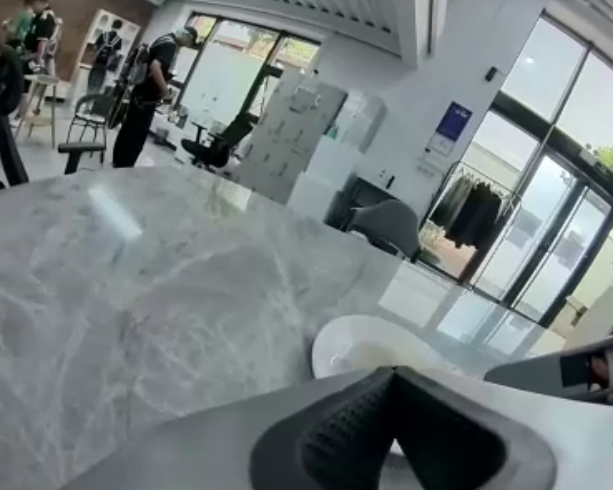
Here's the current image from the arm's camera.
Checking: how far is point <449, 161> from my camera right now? Roughly 269 centimeters.
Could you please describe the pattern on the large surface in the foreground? It has a grey, marble-like pattern with pale, irregular veins running through it.
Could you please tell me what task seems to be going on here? The gripper is close to a pale round dish on the table, perhaps to pick it up or put something on it, though the exact task isn't clear.
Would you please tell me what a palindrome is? A palindrome is a word or phrase that reads the same forwards and backwards, such as "level".
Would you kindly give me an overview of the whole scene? The tilted view shows a bright indoor room with large windows and glass doors, seen from across a glossy table with a dark gripper at the bottom edge. In the background there are a few people, some chairs, stacked boxes and a rack of dark clothes. A pale round dish sits on the table close to the gripper.
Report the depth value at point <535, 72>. 209 centimeters from the camera.
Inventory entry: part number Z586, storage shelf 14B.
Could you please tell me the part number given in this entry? The part number is Z586.
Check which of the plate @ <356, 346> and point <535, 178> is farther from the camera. I'd go with point <535, 178>.
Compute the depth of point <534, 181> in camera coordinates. 246 centimeters.
